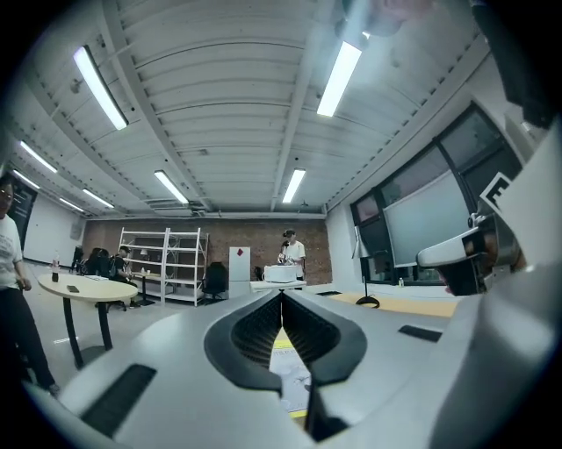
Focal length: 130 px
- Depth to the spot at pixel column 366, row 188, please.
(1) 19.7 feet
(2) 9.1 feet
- 2
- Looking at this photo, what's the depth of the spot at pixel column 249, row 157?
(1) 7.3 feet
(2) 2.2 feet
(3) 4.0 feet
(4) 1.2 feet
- 1
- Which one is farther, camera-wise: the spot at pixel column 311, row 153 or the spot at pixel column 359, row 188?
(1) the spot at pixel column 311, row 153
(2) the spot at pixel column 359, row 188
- 2
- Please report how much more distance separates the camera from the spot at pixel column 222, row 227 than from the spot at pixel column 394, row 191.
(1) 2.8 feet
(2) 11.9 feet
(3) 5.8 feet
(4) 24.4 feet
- 3
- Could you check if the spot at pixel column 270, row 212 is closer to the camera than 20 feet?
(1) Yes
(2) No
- 1
